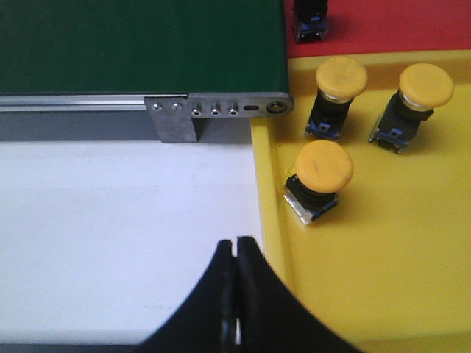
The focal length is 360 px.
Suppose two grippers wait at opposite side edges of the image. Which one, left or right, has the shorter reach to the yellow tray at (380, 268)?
right
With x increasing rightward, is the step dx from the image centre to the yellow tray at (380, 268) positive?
yes
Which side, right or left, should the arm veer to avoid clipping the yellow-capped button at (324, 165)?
left
